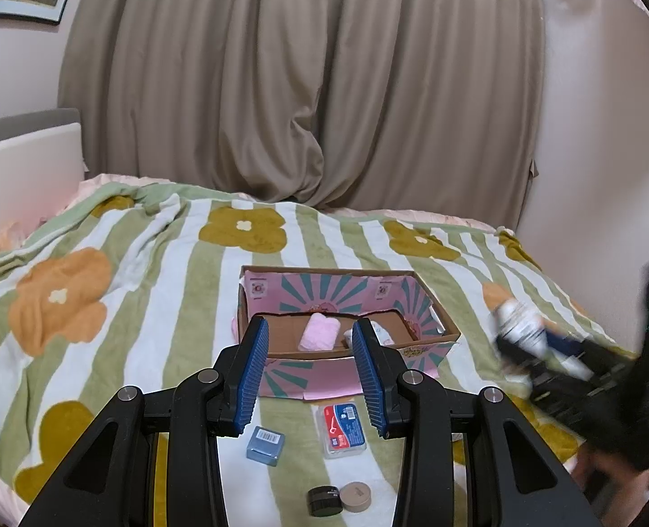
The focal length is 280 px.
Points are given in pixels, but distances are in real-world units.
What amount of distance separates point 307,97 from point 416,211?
637 millimetres

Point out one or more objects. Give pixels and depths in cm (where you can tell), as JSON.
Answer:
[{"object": "tan round tin", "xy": [356, 497]}, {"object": "pink rolled cloth", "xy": [320, 333], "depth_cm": 42.2}, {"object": "red-and-blue floss pack", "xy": [344, 430], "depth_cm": 31.0}, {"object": "small blue box", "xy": [266, 445], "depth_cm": 26.6}, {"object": "black jar", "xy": [324, 500]}, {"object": "flowered striped blanket", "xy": [86, 340], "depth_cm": 32.8}]

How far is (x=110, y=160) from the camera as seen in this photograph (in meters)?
0.854

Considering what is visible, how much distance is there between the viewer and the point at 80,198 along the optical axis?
21.00 inches

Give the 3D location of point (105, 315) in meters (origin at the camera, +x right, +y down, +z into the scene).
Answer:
(-0.404, 0.102, 0.390)

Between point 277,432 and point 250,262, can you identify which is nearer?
point 277,432

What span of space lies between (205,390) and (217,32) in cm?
112.8

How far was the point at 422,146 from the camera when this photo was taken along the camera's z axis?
1065 mm

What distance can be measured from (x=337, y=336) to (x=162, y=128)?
980mm

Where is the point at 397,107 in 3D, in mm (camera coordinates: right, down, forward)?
(296, -613, 945)

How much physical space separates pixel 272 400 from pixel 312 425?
6.6cm

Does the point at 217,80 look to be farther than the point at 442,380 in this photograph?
Yes

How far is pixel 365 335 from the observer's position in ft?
0.346

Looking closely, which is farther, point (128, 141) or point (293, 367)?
point (128, 141)

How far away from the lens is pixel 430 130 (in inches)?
40.30

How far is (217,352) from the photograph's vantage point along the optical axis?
0.392 meters

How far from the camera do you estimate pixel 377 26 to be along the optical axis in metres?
0.713

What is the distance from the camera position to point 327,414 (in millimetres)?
327
